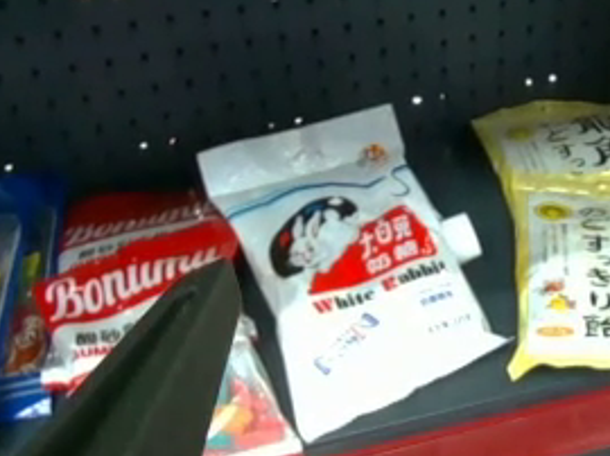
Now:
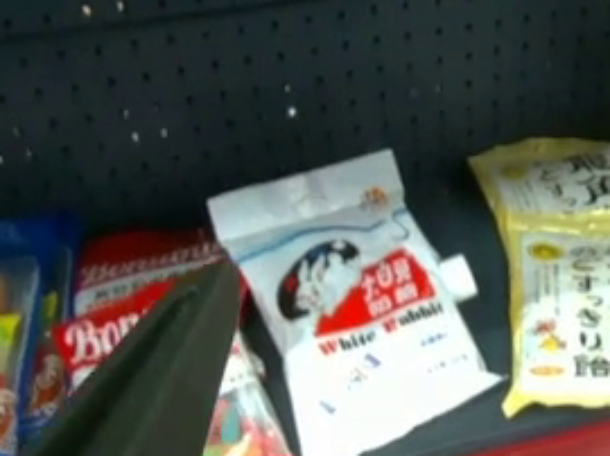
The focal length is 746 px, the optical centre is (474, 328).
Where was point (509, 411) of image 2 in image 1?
[515, 374]
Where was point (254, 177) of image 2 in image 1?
[246, 132]
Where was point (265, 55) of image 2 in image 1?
[259, 3]
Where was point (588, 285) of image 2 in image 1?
[598, 245]
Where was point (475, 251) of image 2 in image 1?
[479, 211]
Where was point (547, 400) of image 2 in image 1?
[556, 362]
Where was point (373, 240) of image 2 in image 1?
[372, 196]
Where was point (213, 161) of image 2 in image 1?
[205, 118]
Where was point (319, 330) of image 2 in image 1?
[314, 288]
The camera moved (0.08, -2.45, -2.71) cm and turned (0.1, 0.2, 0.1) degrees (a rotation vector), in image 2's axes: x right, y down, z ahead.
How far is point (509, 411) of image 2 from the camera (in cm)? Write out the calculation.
Same point in image 1: (515, 374)
Lens distortion: small
Corrected for the turn = (515, 374) rotated by (-0.1, -0.2, -0.1) degrees = (512, 375)
Disparity in y = 375 - 411 = -36 px
Pixels from centre = 375 - 328 = 47 px
Depth = (focal length * move down - pixels from centre * move ahead) / disparity = (746 * (-2.45) - 47 * (-2.71)) / (-36) = (-1827.7 - (-127.37)) / (-36) = -1700.33 / (-36) = 47.2 cm
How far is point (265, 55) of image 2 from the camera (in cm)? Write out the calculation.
Same point in image 1: (259, 3)
Lens distortion: small
Corrected for the turn = (259, 3) rotated by (-0.1, -0.2, -0.1) degrees = (256, 5)
Disparity in y = 5 - 55 = -50 px
Pixels from centre = 5 - 328 = -323 px
Depth = (focal length * move down - pixels from centre * move ahead) / disparity = (746 * (-2.45) - (-323) * (-2.71)) / (-50) = (-1827.7 - 875.33) / (-50) = -2703.03 / (-50) = 54.1 cm
